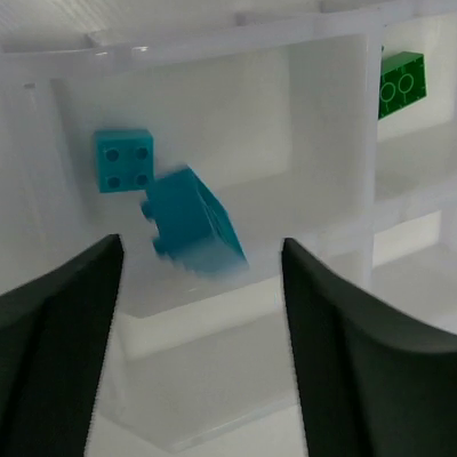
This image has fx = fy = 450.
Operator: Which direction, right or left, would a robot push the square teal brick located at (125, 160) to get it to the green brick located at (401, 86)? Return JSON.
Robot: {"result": "right"}
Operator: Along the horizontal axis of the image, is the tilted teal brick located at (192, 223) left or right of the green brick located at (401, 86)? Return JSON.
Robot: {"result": "left"}
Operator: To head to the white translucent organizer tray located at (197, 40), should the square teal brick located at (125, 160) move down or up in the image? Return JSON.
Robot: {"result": "up"}
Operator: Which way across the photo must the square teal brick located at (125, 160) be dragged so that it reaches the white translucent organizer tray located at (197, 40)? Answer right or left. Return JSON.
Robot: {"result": "right"}
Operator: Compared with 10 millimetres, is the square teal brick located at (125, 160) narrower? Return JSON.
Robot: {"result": false}
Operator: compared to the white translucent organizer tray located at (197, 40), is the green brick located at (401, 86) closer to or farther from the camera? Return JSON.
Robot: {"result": "farther"}
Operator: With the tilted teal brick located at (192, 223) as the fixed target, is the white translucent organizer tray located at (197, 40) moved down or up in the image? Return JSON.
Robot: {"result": "down"}
